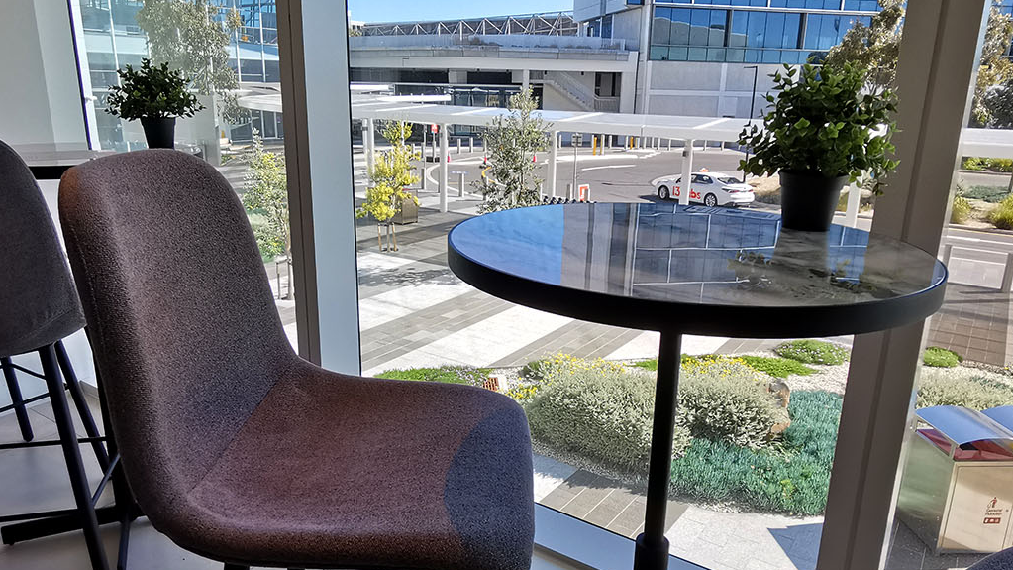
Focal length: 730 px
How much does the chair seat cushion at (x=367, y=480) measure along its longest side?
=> Roughly 42.4 cm
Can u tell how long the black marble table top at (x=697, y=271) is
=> Roughly 55.8 cm
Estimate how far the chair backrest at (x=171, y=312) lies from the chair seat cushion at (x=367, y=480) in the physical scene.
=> Roughly 29.5 cm
